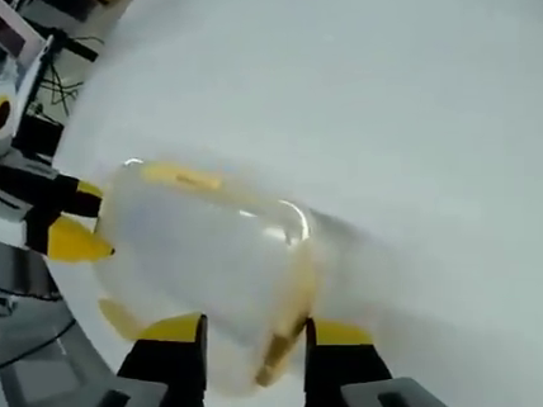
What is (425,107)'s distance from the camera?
164 millimetres

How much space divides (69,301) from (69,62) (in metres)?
3.966

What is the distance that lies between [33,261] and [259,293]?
5.423ft

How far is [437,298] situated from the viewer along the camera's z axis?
14.0cm

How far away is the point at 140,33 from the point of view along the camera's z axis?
41.0cm

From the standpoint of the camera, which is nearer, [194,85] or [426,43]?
[426,43]

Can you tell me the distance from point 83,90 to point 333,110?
63.6 cm

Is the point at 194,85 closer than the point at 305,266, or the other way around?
the point at 305,266

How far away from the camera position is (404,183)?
0.539ft

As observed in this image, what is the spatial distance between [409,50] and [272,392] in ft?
0.972

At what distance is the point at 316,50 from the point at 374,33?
0.057 meters

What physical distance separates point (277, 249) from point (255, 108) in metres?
0.127

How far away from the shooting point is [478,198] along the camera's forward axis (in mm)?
138

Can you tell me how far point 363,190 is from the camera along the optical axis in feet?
0.580

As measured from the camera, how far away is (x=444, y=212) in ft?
0.487

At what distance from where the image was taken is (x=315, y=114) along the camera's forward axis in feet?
0.668

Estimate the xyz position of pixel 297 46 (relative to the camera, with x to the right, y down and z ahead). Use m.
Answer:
(0.027, -0.150, 0.224)

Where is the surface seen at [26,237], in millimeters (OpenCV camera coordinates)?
(-164, 24, 123)

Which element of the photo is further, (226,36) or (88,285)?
(88,285)

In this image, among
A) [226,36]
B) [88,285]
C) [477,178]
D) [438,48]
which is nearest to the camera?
[477,178]

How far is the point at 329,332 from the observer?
0.093 meters

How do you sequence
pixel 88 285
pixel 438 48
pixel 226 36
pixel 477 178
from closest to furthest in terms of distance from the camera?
pixel 477 178 < pixel 438 48 < pixel 226 36 < pixel 88 285

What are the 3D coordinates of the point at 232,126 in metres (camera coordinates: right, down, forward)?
(-0.035, -0.072, 0.240)
